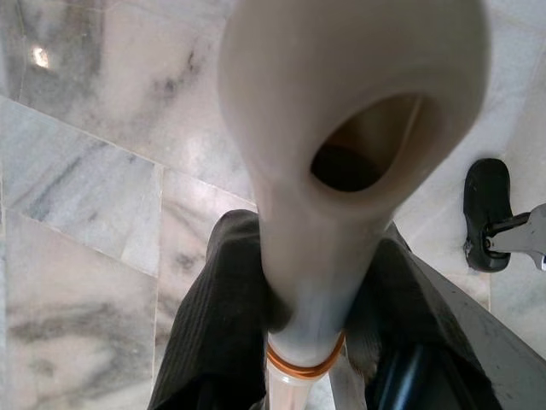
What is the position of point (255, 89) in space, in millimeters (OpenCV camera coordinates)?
(-4, -21, 64)

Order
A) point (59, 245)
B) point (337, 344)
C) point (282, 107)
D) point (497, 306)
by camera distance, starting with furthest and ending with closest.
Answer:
point (59, 245), point (497, 306), point (337, 344), point (282, 107)

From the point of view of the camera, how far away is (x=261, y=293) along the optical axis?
0.06m

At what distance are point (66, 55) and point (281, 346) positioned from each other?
767 mm

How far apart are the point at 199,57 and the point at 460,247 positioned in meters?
0.58

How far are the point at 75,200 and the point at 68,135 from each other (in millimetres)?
130

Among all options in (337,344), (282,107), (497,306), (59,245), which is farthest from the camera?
(59,245)

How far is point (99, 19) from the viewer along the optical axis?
0.64m

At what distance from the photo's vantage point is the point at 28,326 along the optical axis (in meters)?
0.78

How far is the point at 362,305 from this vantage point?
2.67 inches

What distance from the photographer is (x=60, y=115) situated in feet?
2.23

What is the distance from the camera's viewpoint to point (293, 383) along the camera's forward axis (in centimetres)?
10.1

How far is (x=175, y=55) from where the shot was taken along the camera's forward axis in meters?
0.63

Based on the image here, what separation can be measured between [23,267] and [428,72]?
3.032ft

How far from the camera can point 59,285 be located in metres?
0.76

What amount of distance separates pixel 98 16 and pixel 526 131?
0.78m

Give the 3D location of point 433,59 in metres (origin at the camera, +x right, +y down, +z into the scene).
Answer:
(0.027, -0.025, 0.061)

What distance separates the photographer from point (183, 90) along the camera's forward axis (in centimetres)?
63.7

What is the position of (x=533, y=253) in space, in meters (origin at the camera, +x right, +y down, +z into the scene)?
(0.363, 0.071, 0.492)

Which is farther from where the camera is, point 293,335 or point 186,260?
point 186,260

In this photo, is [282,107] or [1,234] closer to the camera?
[282,107]

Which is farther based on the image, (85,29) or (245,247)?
(85,29)

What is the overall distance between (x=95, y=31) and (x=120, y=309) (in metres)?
0.56
